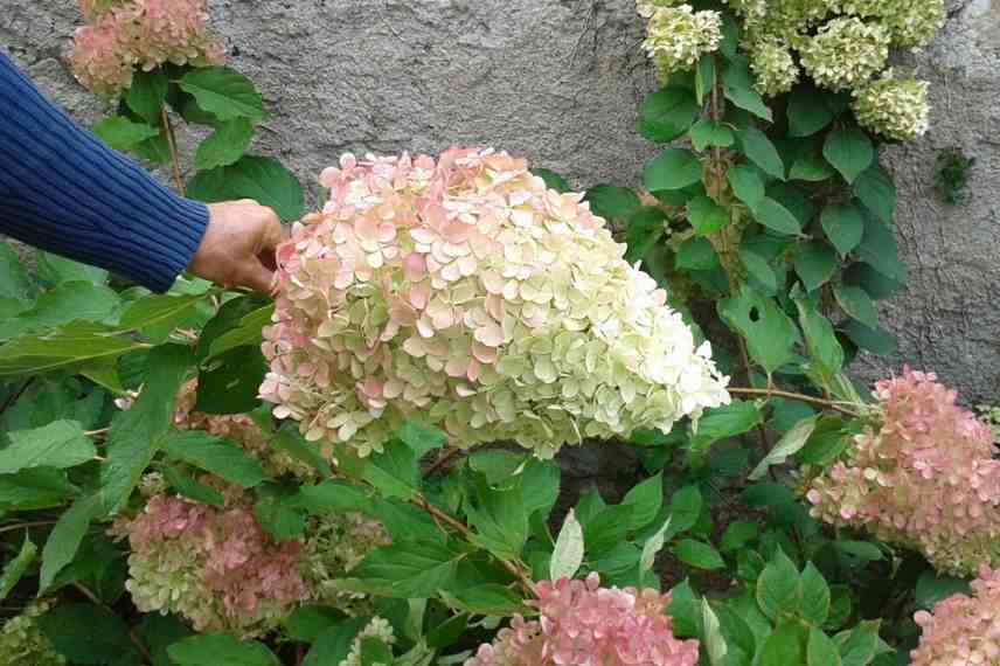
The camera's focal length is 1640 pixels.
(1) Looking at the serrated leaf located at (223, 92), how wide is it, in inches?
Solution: About 1.9 inches.
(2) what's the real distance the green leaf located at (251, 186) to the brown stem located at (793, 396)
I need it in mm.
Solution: About 589 millimetres.
